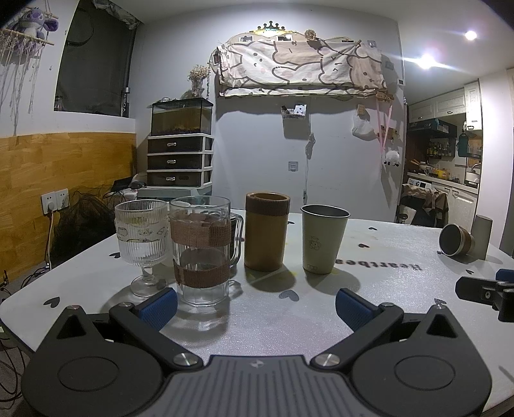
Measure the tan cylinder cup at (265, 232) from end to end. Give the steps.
Physical size: about 12.9 cm
Endpoints: (264, 271), (268, 192)
Apparent size = sqrt((268 - 264)^2 + (271 - 192)^2) = 79 px
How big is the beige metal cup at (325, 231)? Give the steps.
Physical size: about 11.5 cm
Endpoints: (325, 205), (325, 274)
Apparent size = 274 - 205 = 69 px
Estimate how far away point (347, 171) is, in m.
1.208
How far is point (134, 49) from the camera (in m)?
1.105
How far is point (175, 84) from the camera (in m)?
1.175
